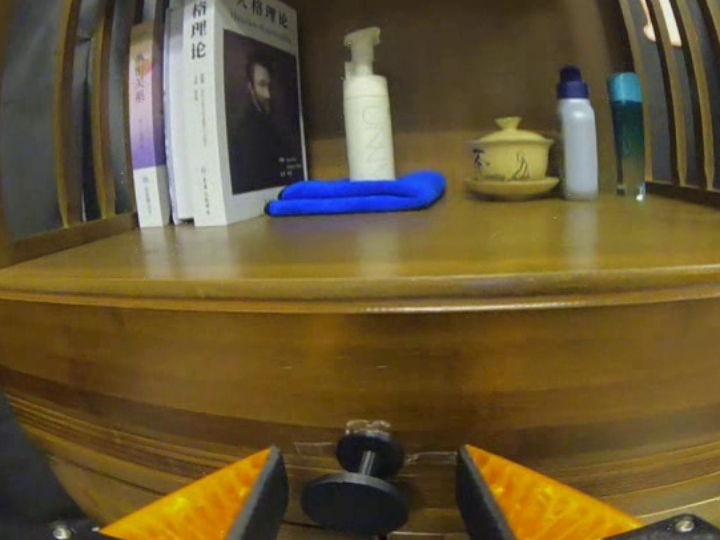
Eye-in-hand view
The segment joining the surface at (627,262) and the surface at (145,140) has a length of 15.7 inches.
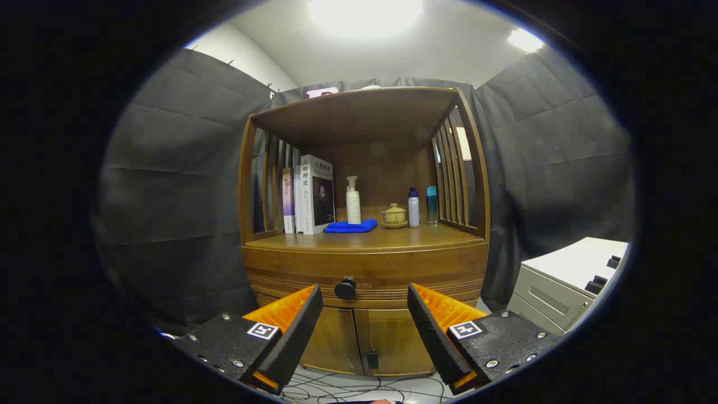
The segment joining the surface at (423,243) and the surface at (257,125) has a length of 21.9 inches.
